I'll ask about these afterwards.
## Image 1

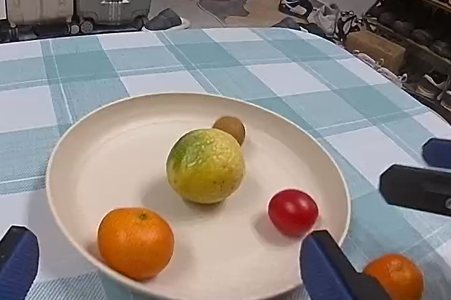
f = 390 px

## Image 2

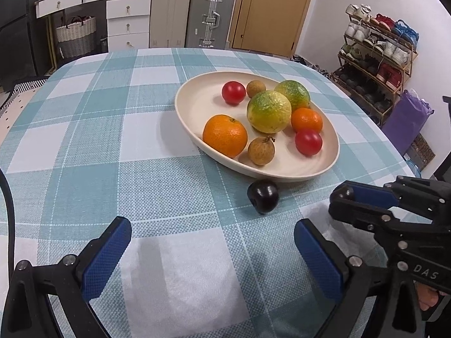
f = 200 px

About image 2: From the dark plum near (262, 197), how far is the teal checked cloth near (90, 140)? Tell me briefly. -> That's roughly 218 millimetres.
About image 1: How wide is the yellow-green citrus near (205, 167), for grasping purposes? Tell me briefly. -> I'd estimate 59 millimetres.
